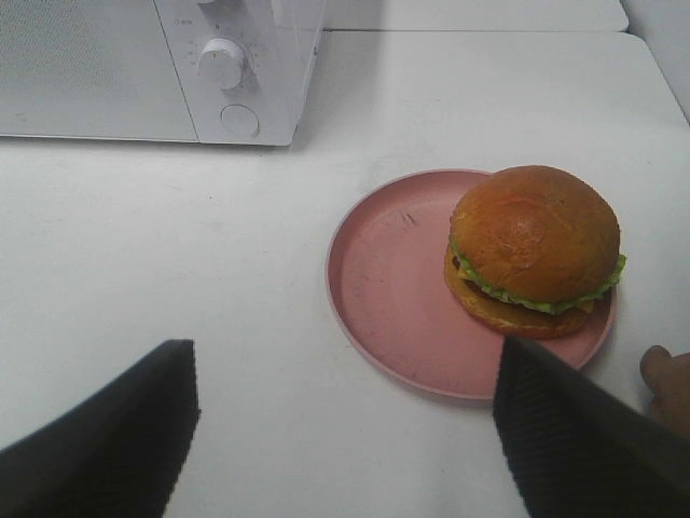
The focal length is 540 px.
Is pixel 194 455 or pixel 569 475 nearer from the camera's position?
pixel 569 475

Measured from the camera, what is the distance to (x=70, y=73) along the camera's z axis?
48.8 cm

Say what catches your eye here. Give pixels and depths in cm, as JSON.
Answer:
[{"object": "burger", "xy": [534, 247], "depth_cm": 33.1}, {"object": "pink plate", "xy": [389, 281], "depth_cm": 43.8}]

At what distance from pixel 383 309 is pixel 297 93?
0.779 feet

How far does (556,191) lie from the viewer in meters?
0.343

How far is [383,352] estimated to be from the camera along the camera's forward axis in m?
0.394

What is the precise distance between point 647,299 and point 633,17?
0.453 meters

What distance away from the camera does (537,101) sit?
586mm

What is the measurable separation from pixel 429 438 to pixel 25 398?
11.17 inches

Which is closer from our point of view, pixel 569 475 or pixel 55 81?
pixel 569 475

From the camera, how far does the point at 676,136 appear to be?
545 mm

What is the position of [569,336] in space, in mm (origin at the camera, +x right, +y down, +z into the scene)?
(159, 70, 384)

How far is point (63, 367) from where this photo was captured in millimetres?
398

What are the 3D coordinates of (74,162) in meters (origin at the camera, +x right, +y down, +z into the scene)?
(-0.271, -0.076, 0.545)

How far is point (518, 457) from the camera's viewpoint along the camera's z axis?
10.9 cm

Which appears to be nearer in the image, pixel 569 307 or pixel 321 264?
pixel 569 307

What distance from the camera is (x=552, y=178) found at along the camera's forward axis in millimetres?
354

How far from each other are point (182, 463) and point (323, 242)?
1.182ft
